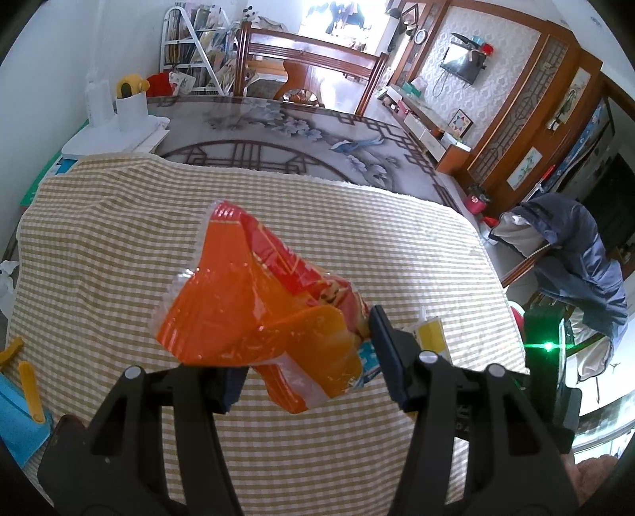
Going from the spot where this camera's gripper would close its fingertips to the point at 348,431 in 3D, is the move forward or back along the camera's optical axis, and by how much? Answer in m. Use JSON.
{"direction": "forward", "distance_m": 0.051}

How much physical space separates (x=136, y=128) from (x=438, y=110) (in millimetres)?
3456

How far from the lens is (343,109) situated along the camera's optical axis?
263.6 cm

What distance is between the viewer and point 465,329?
0.286m

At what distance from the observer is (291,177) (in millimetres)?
363

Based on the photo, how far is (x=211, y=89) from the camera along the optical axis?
78.3cm

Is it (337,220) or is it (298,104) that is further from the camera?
(298,104)

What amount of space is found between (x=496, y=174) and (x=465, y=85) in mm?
1293

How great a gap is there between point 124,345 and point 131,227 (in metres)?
0.136

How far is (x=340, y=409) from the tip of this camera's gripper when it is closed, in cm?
13.5

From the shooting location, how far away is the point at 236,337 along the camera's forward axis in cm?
6.5

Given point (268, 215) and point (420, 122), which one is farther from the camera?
point (420, 122)

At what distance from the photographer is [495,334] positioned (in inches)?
11.61

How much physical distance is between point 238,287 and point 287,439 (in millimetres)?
182

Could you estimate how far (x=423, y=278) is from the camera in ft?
1.044

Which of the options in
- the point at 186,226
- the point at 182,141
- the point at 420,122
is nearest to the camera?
the point at 186,226

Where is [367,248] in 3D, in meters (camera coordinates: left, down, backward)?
(-0.069, 0.000, -0.321)

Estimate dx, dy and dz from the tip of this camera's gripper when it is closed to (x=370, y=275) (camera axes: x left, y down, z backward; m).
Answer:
(-0.068, -0.002, -0.166)

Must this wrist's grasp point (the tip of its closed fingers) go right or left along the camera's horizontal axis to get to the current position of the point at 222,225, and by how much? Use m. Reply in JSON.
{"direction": "left", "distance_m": 0.032}

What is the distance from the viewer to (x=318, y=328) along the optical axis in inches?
3.35

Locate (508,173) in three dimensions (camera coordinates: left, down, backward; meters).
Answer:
(-1.902, -0.748, -1.774)

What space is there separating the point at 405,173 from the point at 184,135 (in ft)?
1.500

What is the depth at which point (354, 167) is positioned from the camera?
43.5 centimetres

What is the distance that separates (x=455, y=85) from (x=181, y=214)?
3470 millimetres

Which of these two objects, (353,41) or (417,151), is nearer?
(417,151)

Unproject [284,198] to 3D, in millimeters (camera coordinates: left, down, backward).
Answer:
(44, -70, -334)

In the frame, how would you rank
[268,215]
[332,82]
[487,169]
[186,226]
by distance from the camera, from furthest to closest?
1. [332,82]
2. [487,169]
3. [268,215]
4. [186,226]
